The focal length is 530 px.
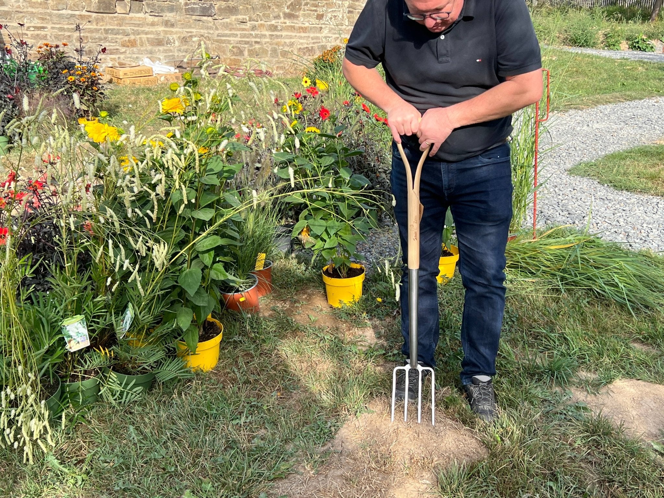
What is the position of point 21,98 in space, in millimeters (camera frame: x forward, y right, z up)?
(6008, -3500, 1696)

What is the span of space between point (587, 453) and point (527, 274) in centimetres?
160

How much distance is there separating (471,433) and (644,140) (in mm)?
6628

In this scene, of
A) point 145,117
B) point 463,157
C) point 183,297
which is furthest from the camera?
point 145,117

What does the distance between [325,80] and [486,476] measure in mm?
5012

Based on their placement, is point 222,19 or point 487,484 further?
point 222,19

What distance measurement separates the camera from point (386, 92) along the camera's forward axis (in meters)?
2.15

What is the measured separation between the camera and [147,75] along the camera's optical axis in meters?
9.35

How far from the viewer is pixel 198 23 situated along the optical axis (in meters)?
10.0

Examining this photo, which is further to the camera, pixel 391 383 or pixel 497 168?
pixel 391 383

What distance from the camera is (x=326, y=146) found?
334 cm

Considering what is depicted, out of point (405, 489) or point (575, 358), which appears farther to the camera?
point (575, 358)

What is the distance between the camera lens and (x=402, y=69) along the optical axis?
210 cm

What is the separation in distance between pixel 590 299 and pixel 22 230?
3.26m

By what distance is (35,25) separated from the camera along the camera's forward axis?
28.5 feet

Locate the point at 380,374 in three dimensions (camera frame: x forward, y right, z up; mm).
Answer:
(2764, 250, -652)

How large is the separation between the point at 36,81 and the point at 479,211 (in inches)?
249

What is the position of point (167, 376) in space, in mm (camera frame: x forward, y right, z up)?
(2566, -793, -614)

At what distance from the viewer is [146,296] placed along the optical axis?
94.3 inches

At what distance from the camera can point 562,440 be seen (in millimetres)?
2297

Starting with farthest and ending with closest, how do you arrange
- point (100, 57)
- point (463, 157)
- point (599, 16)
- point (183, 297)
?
point (599, 16)
point (100, 57)
point (183, 297)
point (463, 157)

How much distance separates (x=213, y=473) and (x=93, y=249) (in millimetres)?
1125

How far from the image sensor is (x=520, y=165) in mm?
3871
